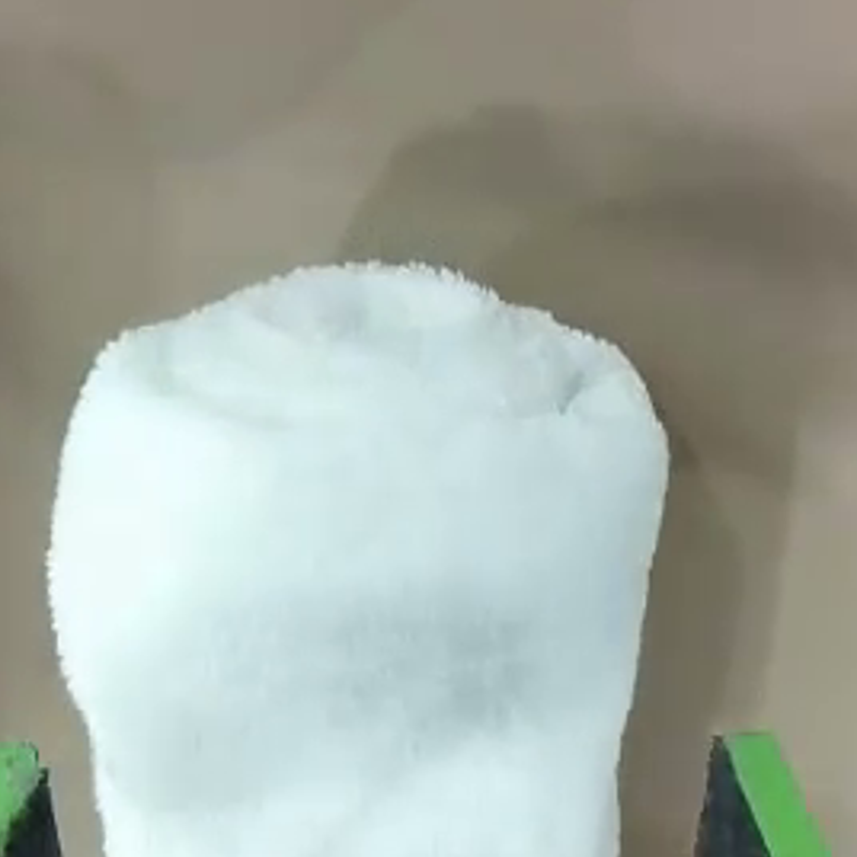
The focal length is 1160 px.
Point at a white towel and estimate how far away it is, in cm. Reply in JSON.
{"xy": [350, 558], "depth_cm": 13.7}
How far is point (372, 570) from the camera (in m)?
0.14
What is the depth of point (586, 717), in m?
0.15
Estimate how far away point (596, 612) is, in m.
0.15
